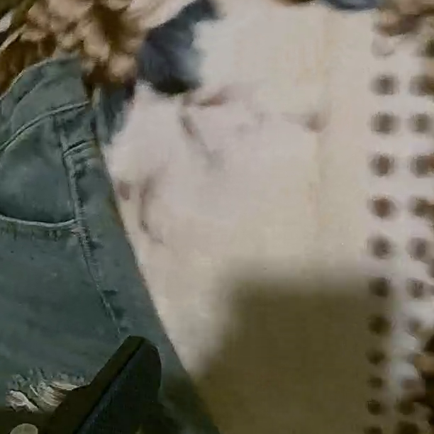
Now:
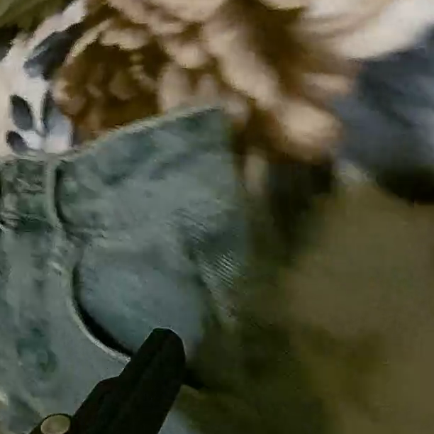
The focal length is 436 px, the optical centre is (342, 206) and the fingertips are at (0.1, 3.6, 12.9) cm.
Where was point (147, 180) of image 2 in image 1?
[37, 92]
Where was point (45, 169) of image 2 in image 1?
out of view
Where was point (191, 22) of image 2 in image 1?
[71, 21]
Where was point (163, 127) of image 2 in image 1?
[47, 64]
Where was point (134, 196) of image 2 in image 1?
[29, 105]
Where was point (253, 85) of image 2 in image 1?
[99, 50]
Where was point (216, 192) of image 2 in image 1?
[74, 98]
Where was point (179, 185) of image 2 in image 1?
[54, 92]
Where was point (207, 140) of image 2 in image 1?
[70, 71]
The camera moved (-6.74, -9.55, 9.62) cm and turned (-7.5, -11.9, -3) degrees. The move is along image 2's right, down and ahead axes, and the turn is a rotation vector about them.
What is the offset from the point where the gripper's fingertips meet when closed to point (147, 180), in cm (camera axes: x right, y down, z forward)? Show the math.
In image 1: (37, 92)
Lens distortion: too large to triangulate
Estimated depth: about 15.8 cm
Right of the camera: about -7.6 cm
Down from the camera: about -1.0 cm
Offset = (right, down, depth) - fingertips = (-7.6, -1.0, 15.8) - (0.1, 3.6, 12.9) = (-7.7, -4.6, 2.9) cm
Would the fingertips close on that exact spot? no
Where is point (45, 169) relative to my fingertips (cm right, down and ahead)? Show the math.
In image 1: out of view, so can't triangulate
Estimated depth: about 18.8 cm
Right of the camera: about -15.5 cm
Down from the camera: about -1.9 cm
Offset = (right, down, depth) - fingertips = (-15.5, -1.9, 18.8) - (0.1, 3.6, 12.9) = (-15.6, -5.5, 5.9) cm
Would the fingertips close on that exact spot? no
